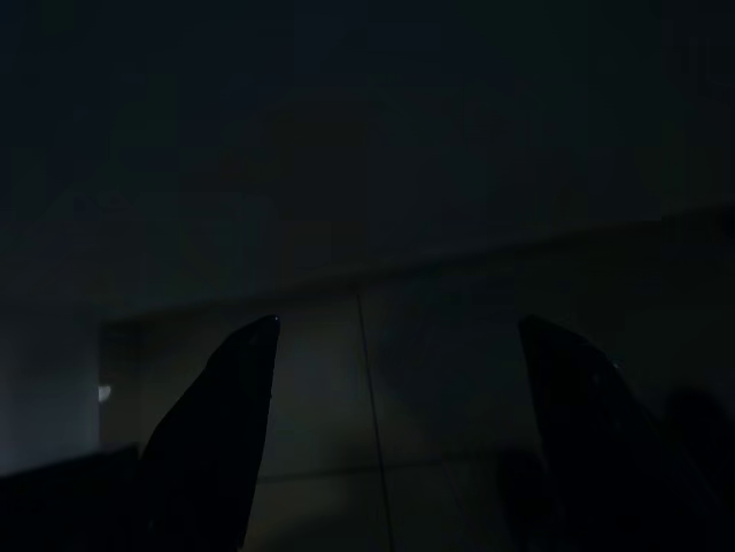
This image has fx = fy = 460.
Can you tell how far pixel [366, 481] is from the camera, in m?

0.646 meters

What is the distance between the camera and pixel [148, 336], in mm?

798 millimeters

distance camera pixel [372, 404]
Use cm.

68.0 centimeters

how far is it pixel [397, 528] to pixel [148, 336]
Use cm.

51.9 centimeters

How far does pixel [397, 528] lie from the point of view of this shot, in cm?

61.6 centimeters

